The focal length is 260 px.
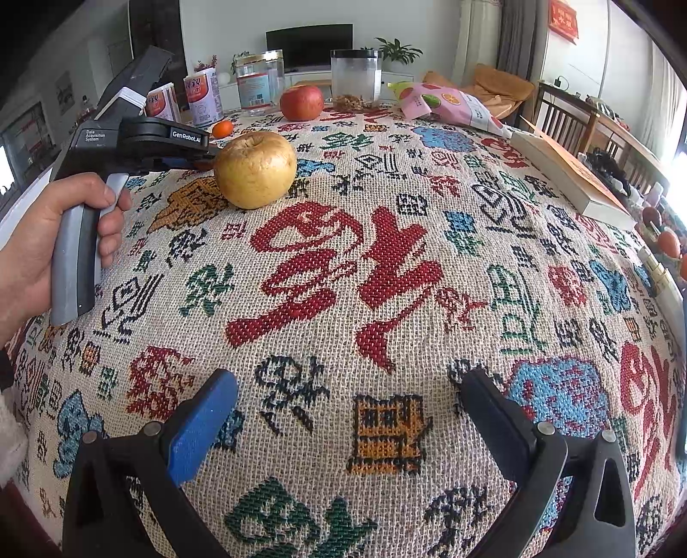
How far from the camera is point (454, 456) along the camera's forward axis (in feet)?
0.292

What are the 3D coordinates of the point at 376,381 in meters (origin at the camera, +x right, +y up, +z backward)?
(0.013, -0.038, -0.113)

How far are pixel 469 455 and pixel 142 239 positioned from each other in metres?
0.275

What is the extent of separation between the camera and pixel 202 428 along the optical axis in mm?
73

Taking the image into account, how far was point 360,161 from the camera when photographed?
0.236 metres

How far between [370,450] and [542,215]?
241mm

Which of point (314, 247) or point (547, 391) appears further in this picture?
point (314, 247)

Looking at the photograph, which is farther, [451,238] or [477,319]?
[451,238]

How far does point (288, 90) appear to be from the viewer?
1.007ft

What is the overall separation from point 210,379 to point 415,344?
0.094 m

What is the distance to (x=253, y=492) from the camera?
0.265 ft

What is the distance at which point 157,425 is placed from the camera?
2.40 inches

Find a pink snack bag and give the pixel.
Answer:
(451, 105)

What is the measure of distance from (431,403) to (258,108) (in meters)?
0.511

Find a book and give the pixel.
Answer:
[571, 176]

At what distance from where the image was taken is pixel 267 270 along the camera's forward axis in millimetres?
151

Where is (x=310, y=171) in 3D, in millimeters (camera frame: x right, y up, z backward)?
(-34, 115, -225)

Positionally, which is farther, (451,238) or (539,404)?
(451,238)

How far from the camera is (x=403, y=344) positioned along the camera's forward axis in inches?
4.88
